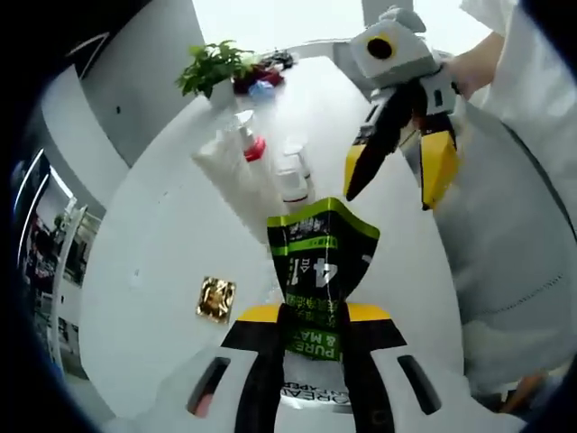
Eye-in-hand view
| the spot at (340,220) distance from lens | 5 inches |
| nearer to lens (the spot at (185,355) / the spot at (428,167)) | the spot at (428,167) |
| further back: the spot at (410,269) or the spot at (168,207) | the spot at (168,207) |
